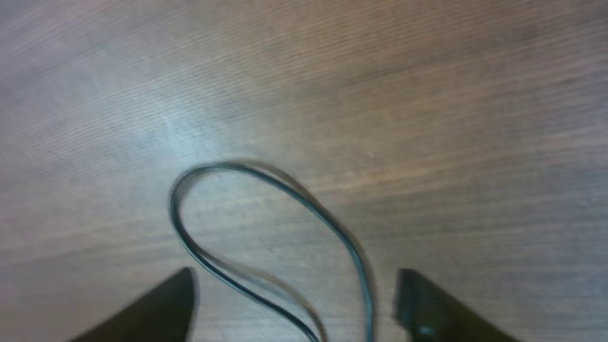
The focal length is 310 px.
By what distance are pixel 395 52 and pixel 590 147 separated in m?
0.08

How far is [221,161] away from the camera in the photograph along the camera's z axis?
16.2 cm

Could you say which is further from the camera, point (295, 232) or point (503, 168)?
point (295, 232)

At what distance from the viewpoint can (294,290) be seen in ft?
0.52

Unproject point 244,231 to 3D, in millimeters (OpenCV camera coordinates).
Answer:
(-30, 32, 163)

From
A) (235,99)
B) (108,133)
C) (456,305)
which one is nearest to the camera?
(456,305)

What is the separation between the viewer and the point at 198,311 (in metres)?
0.18

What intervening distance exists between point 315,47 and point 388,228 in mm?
89

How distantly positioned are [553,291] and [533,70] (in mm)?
89

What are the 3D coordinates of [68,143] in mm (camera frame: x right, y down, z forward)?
(-146, -17, 192)

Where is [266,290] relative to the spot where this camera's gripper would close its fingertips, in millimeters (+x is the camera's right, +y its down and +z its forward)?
(-18, 29, 69)

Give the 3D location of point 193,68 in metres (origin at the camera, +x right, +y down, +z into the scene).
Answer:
(-0.056, -0.053, 0.160)

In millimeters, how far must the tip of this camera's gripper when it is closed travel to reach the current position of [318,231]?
57

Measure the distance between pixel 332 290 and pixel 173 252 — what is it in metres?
0.09

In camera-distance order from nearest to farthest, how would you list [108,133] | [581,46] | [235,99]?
[581,46] → [235,99] → [108,133]

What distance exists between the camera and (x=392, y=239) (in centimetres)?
14.1

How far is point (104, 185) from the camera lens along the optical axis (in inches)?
7.38

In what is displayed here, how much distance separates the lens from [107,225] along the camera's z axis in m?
0.19

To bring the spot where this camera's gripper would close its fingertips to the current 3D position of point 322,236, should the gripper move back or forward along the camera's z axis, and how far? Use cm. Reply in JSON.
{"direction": "forward", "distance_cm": 5.6}

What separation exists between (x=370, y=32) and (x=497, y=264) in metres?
0.11

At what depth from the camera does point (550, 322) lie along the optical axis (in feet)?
0.41

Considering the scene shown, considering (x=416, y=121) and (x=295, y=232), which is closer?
(x=416, y=121)

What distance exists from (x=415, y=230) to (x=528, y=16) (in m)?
0.10

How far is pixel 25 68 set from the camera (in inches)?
7.70

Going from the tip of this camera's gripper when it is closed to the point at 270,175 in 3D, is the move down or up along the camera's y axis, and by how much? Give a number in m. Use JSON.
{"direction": "up", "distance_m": 0.032}

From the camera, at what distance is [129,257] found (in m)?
0.19
